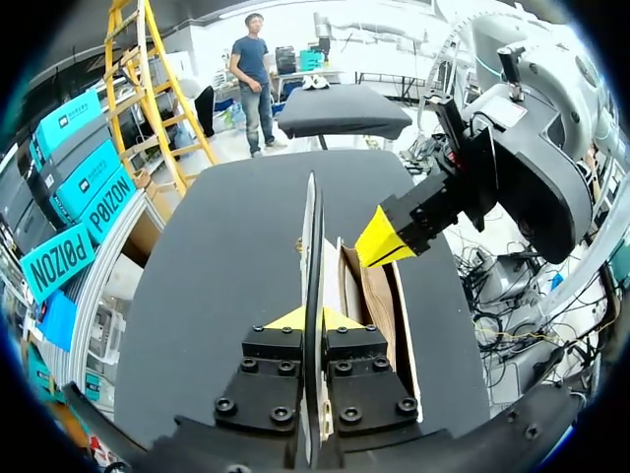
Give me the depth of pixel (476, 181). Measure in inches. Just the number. 4.0
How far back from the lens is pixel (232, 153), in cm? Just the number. 257.0
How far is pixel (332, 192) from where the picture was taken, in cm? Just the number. 51.4
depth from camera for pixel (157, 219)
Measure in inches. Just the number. 32.9
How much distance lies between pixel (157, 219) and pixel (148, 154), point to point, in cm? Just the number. 323.8
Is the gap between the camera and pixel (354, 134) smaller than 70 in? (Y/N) Y
